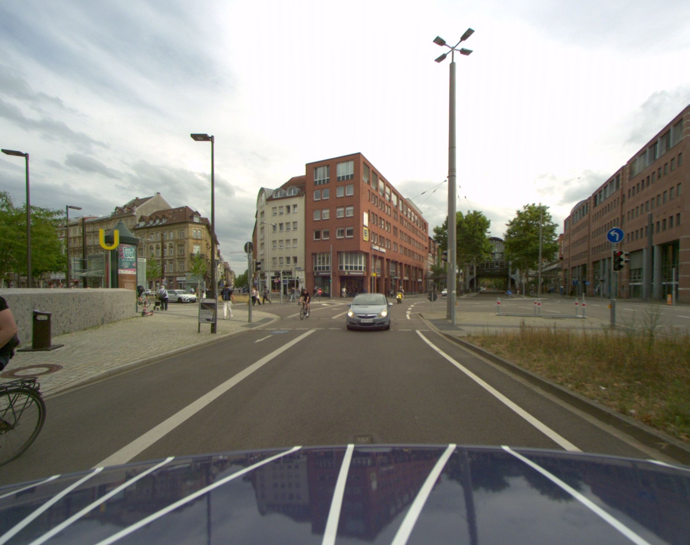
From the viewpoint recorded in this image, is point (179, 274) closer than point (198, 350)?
No

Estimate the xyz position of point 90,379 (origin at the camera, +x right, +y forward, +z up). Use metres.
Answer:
(-4.91, 5.77, -2.07)

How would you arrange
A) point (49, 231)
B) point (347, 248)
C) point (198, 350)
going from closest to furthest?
point (198, 350) → point (49, 231) → point (347, 248)

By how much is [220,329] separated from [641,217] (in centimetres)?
5311

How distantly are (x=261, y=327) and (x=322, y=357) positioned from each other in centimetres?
762

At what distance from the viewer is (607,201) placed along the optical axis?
52.1m

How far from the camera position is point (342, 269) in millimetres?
48350

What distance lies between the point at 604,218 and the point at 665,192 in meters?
20.9

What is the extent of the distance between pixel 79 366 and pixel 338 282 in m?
41.9

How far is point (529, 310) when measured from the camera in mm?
19946

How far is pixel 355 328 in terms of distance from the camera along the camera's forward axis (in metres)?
11.0

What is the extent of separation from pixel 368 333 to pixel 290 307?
16240mm

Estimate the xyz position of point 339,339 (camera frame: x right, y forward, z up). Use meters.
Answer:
(-0.18, 10.06, -2.28)

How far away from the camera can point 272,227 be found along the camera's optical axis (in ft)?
177

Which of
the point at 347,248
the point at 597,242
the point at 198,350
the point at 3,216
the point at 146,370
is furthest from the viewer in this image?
the point at 597,242

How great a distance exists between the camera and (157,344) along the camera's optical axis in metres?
9.02

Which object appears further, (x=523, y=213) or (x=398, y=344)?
(x=523, y=213)

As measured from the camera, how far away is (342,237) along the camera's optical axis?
158 ft

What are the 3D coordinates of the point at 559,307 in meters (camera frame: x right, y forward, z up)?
(16.18, 22.17, -2.63)

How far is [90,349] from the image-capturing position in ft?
25.7

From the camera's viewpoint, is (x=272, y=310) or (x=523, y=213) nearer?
(x=272, y=310)

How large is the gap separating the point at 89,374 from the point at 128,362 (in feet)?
3.29

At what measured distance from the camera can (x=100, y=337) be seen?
9.64m
